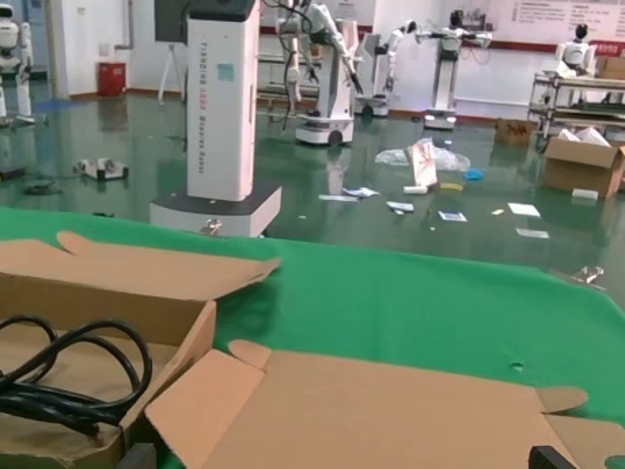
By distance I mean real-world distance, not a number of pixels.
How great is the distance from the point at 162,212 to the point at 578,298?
2.13 meters

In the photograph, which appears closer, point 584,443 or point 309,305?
point 584,443

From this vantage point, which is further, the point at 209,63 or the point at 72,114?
the point at 72,114

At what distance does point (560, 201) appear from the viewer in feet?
13.82

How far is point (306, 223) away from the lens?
10.890ft

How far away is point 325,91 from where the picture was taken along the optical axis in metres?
5.40

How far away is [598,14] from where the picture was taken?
6033 millimetres

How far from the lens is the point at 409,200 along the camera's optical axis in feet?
13.02

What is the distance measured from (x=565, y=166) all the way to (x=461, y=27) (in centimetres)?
257.7

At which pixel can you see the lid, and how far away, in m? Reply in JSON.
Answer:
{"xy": [408, 430], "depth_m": 0.390}

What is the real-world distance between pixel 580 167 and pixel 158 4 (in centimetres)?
537.7

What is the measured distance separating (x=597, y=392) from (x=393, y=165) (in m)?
4.61

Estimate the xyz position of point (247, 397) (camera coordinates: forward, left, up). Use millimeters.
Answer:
(405, 49, -124)

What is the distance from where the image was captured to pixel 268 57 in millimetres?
5886

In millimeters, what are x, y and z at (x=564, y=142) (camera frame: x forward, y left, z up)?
(4495, -2115, 776)

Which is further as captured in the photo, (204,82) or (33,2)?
(33,2)

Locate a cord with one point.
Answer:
(29,377)

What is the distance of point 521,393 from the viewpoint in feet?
1.54

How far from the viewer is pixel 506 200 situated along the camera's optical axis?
13.578 feet
